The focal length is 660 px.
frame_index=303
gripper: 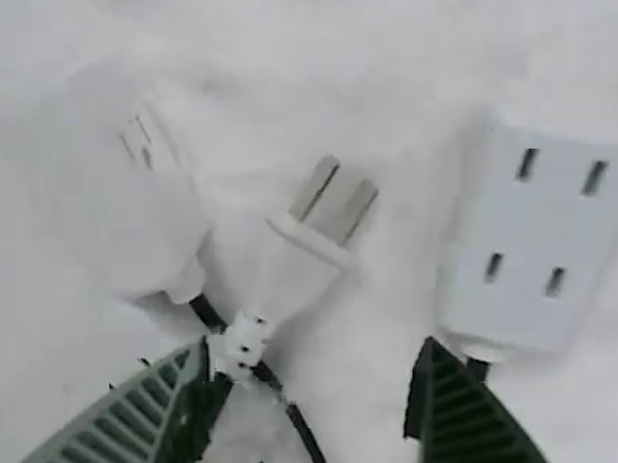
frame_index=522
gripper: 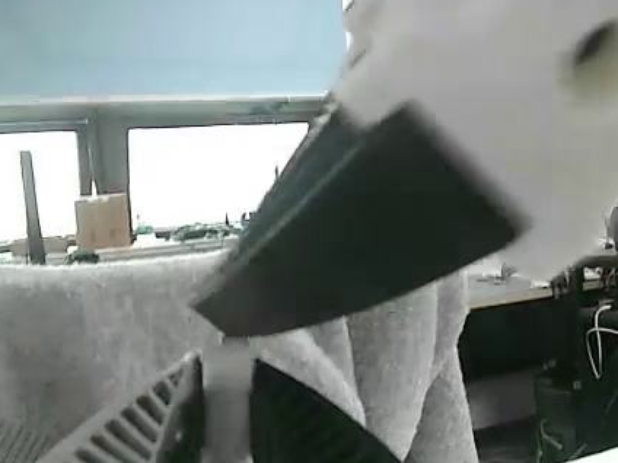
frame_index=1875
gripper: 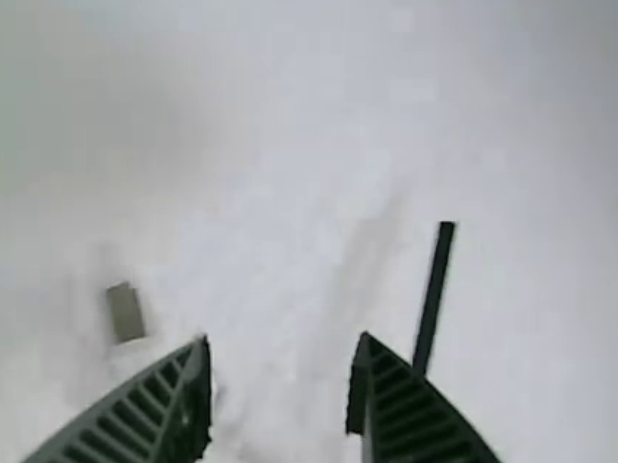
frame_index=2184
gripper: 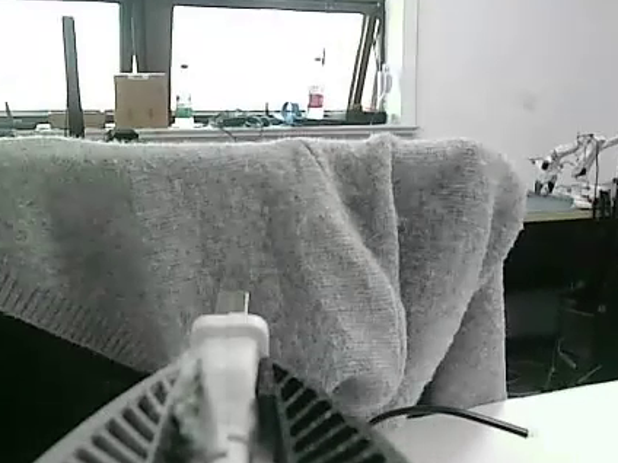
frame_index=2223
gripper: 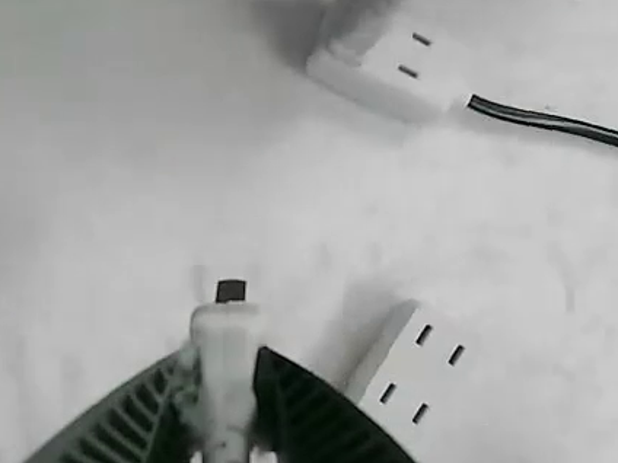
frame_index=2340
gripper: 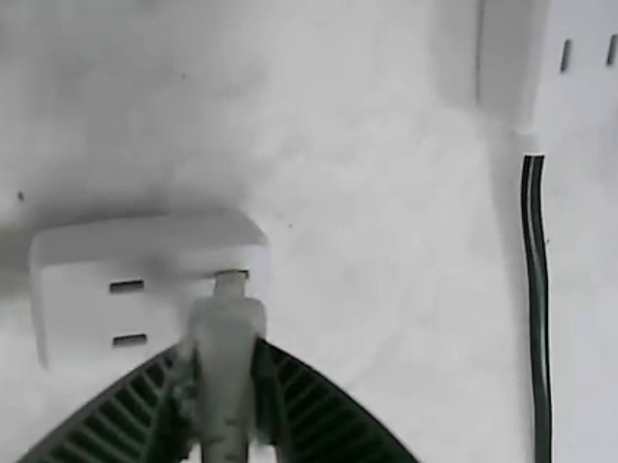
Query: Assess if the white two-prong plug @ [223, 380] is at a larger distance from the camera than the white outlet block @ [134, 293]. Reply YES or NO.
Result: NO
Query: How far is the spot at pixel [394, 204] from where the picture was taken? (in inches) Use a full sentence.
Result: The spot at pixel [394, 204] appears at a camera distance of 6.7 inches.
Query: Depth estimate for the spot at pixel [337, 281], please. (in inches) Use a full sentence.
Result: The spot at pixel [337, 281] lies at roughly 6.9 inches from the camera.
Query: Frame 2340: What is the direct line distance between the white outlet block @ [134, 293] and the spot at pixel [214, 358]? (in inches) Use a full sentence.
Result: The white outlet block @ [134, 293] and the spot at pixel [214, 358] sit about 1.5 inches from each other.
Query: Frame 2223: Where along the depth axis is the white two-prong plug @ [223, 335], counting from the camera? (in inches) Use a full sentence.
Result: The picture puts the white two-prong plug @ [223, 335] at a depth of 4.7 inches.
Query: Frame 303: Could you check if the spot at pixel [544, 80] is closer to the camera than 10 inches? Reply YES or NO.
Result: YES
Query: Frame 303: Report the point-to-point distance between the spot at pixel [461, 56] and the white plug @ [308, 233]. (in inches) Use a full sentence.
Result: The white plug @ [308, 233] lies at a distance from the spot at pixel [461, 56] of about 1.9 inches.
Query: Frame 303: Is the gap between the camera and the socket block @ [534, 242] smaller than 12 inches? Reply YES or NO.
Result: YES
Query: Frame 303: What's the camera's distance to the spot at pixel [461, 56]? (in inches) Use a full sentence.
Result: The depth of the spot at pixel [461, 56] is 5.5 inches.
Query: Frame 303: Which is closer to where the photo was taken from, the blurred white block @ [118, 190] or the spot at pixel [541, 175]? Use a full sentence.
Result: Of the two, the blurred white block @ [118, 190] and the spot at pixel [541, 175], the one nearest the camera is the spot at pixel [541, 175].
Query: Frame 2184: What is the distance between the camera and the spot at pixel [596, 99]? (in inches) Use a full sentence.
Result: The camera sees the spot at pixel [596, 99] at a depth of 92.4 inches.
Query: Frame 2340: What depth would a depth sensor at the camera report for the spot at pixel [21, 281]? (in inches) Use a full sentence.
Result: The estimated depth of the spot at pixel [21, 281] from the camera is 5.7 inches.
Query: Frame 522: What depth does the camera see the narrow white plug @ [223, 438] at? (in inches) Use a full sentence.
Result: The narrow white plug @ [223, 438] sits 4.8 inches from the camera.
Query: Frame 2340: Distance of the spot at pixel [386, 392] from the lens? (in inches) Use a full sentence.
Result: The spot at pixel [386, 392] is at a depth of 7.8 inches.
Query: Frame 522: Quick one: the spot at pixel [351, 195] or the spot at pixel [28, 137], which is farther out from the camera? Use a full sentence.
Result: Looking at the spot at pixel [28, 137] and the spot at pixel [351, 195], the one further back is the spot at pixel [28, 137].
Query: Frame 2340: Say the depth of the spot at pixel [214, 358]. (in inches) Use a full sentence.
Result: As far as I can tell, the spot at pixel [214, 358] is 4.7 inches from the camera.
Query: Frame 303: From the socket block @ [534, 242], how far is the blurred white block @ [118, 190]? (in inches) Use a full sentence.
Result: The actual distance between the socket block @ [534, 242] and the blurred white block @ [118, 190] is close to 3.6 inches.
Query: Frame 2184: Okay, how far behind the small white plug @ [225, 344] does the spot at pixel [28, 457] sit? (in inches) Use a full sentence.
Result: The spot at pixel [28, 457] is farther from the camera than the small white plug @ [225, 344] by 13.9 inches.
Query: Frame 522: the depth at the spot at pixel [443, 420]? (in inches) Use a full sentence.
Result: In camera coordinates, the spot at pixel [443, 420] has a depth of 21.8 inches.
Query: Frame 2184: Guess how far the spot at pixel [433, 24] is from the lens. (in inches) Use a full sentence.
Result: The depth at the spot at pixel [433, 24] is 85.0 inches.
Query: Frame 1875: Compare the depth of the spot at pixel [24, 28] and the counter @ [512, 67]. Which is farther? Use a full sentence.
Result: Ranking the spot at pixel [24, 28] and the counter @ [512, 67] by depth, the farther comes out as the counter @ [512, 67].
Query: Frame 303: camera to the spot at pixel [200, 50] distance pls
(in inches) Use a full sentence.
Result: As far as I can tell, the spot at pixel [200, 50] is 5.6 inches from the camera.
